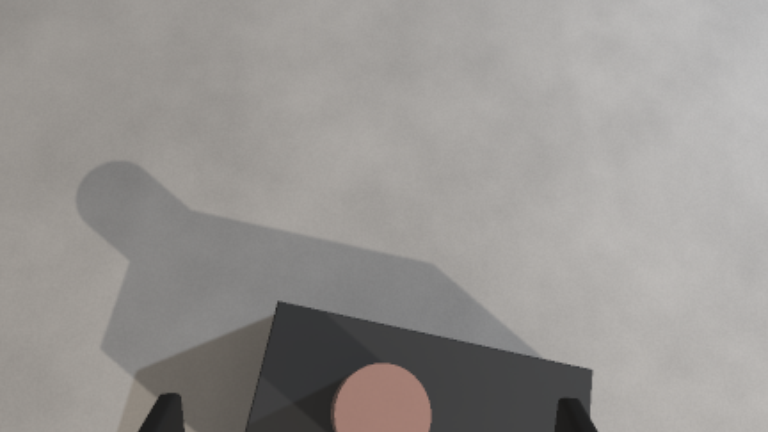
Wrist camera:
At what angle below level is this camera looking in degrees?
72
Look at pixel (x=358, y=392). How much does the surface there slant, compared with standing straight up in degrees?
90
